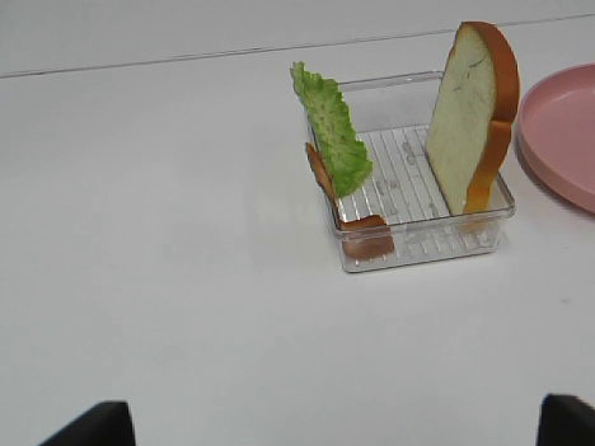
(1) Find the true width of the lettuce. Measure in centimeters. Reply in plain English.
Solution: For the lettuce, the width is 2.9 centimeters.
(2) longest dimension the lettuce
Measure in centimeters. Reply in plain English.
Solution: The longest visible dimension of the lettuce is 10.0 centimeters.
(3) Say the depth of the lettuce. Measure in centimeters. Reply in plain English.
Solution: The distance from the camera to the lettuce comes out to 50.3 centimeters.
